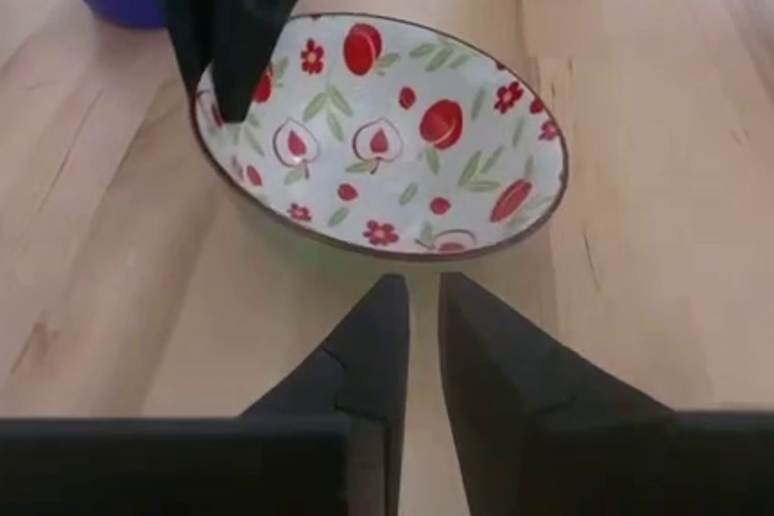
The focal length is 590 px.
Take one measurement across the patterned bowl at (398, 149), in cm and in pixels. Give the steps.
Physical span ≈ 12.7 cm
Edge pixels: (198, 91), (565, 182)
Apparent span = √((565 − 198)² + (182 − 91)²) = 378 px
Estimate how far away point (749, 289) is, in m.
0.209
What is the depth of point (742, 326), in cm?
20.0
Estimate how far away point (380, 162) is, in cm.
22.6
